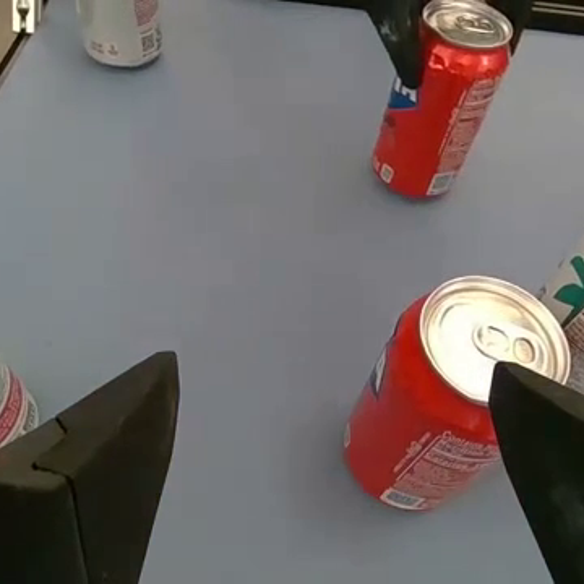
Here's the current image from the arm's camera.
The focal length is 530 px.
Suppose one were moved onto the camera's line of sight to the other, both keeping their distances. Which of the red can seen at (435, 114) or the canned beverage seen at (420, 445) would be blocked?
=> The red can
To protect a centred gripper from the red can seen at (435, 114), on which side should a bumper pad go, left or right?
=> Right
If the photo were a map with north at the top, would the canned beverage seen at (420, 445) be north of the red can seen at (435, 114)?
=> No
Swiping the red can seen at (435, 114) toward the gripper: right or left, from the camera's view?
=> Left
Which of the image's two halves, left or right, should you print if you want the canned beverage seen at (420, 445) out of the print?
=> Left
